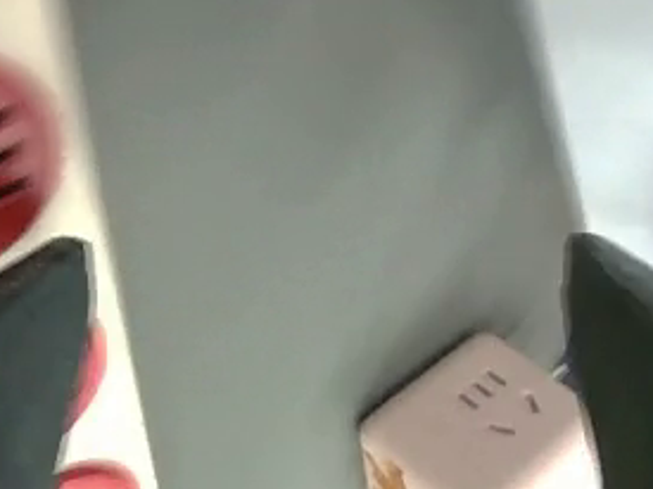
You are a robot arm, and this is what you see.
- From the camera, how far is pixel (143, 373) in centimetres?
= 22.9
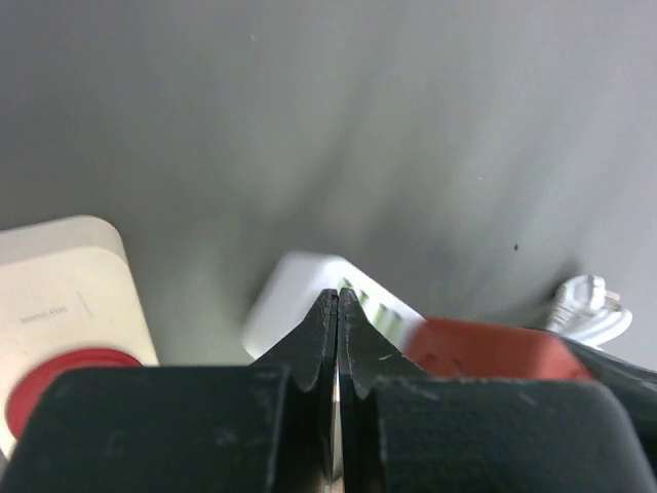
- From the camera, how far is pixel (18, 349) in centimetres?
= 10.2
